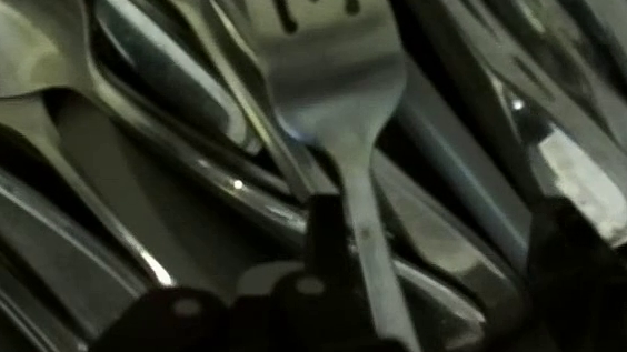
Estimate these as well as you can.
Between the surface at [111, 2] and the surface at [445, 283], which is nearer the lens? the surface at [111, 2]
Is it the case that the surface at [57, 212] lies farther from the camera than the surface at [305, 329]? yes
Could you estimate how far the surface at [557, 182] is from the camera? 18.5 cm
How far away from the viewer does the surface at [526, 199] sit? 18.8 cm
I want to know how far the surface at [378, 253] is from the camera. 17.5 cm
